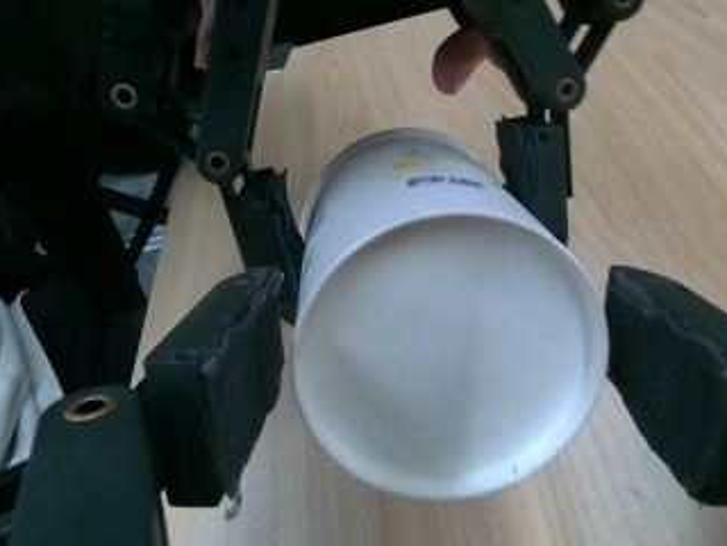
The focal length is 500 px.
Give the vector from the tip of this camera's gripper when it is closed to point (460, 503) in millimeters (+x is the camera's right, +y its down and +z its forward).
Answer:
(18, 79, 68)

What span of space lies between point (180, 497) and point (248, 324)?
0.026 meters

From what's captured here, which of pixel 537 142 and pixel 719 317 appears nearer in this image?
pixel 719 317

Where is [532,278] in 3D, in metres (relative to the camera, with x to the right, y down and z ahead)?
(0.030, 0.001, 0.086)

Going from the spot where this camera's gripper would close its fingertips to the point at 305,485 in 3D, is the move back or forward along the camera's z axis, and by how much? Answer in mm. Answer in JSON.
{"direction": "forward", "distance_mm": 87}

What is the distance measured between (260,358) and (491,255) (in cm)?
4.3

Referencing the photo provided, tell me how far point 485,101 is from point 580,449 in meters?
0.243

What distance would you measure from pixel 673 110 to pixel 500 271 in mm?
278

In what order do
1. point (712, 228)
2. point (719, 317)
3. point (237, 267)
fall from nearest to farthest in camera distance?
point (719, 317) < point (712, 228) < point (237, 267)

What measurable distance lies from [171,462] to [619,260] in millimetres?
220

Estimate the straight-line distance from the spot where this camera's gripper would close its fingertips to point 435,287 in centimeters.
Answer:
2.4

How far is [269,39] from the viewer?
11.1 centimetres

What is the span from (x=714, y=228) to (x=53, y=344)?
35.8 cm

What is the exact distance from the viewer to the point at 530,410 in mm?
95

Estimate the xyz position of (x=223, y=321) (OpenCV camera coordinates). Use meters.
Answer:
(-0.021, 0.007, 0.076)

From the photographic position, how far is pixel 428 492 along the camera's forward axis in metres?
0.093

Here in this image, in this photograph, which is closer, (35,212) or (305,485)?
(305,485)

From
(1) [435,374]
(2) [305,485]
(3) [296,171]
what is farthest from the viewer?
(3) [296,171]

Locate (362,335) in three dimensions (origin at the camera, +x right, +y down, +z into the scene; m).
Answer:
(0.000, 0.011, 0.091)

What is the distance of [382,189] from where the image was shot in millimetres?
100

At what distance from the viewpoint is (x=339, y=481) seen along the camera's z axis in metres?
0.196

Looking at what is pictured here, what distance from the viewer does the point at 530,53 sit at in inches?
4.25

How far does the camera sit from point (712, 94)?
0.942ft

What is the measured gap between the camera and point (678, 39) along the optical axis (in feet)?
1.088

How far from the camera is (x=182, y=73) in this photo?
118 mm

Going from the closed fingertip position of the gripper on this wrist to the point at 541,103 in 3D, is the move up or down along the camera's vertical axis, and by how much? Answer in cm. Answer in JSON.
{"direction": "up", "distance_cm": 4.7}
